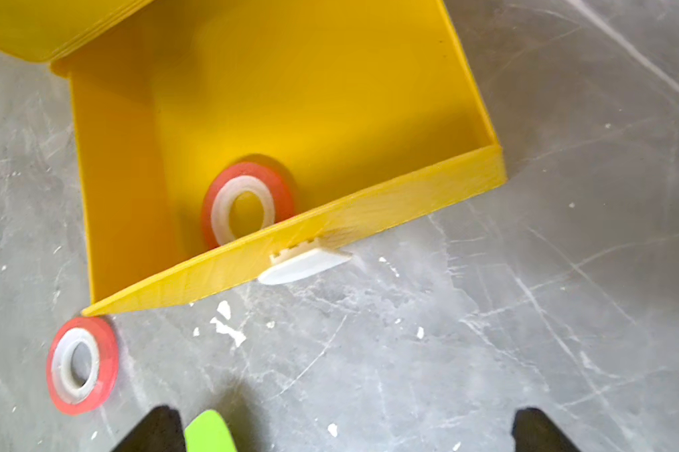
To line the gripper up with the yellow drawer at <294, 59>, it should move 2.5 cm left and 2.8 cm up.
